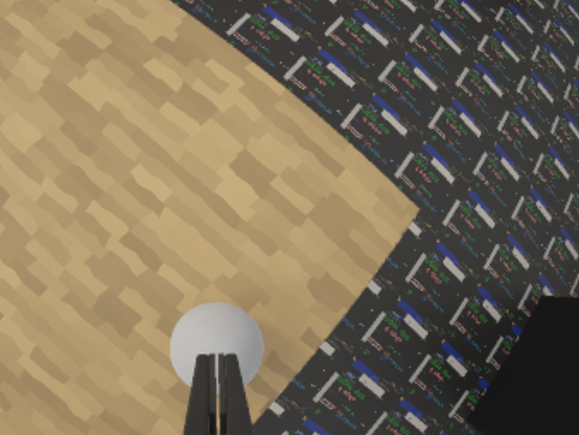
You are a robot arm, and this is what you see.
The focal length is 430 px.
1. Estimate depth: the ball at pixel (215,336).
22.2 cm
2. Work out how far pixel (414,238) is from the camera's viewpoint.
120.3 cm
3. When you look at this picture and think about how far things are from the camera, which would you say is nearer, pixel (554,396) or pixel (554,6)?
Pixel (554,396)
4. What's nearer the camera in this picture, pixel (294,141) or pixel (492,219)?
Pixel (294,141)
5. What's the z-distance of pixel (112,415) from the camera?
25.1 cm
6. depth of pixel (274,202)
29.4 cm
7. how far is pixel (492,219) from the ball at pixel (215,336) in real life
127.2 cm
